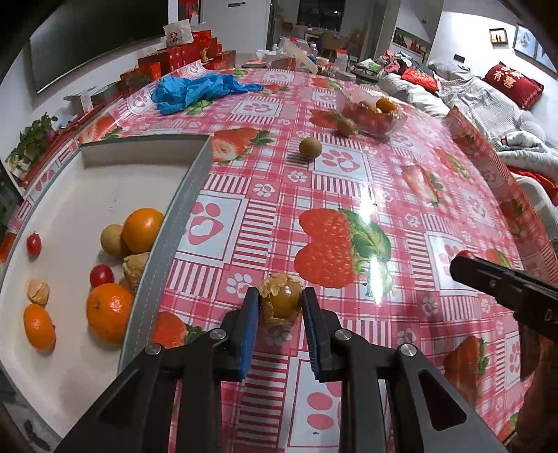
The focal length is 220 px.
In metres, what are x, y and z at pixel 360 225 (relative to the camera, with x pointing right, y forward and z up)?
(0.072, 0.185, 0.012)

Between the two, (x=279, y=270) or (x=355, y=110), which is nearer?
(x=279, y=270)

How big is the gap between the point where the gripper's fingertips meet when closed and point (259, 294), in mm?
18

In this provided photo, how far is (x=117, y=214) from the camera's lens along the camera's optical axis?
16.0 centimetres

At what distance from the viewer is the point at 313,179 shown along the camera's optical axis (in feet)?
0.70

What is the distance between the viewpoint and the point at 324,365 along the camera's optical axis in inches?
2.61

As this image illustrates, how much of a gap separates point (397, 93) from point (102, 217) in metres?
2.26

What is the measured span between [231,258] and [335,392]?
118 millimetres

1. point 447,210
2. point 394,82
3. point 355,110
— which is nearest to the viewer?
point 447,210

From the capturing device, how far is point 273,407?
10.1 cm

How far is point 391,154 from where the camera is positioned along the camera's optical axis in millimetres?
269

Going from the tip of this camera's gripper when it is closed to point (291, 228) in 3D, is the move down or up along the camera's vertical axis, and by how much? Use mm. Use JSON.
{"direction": "up", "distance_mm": 43}

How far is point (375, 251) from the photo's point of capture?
17.0cm

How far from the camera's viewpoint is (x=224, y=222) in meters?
0.17

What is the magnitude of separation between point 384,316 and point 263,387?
98mm

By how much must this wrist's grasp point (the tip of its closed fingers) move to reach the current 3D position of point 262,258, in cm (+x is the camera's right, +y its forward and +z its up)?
(-1.3, 2.7, 2.0)

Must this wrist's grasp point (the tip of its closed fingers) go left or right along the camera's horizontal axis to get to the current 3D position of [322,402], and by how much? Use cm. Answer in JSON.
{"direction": "right", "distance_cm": 2.6}

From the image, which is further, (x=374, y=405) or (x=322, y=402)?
(x=322, y=402)

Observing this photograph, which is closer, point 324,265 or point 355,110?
point 324,265

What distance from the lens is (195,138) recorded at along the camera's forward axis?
0.19 meters

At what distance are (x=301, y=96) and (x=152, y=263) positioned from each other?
15.92 inches

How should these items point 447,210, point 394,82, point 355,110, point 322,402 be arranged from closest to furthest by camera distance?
point 322,402 → point 447,210 → point 355,110 → point 394,82

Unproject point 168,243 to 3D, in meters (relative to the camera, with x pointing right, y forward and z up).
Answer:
(-0.077, 0.135, -0.004)

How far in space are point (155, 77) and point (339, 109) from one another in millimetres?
1700

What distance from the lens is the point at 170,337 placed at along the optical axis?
117 mm

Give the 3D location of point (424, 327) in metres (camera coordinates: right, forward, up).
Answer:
(0.115, 0.135, -0.071)

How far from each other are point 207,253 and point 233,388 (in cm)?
9.7
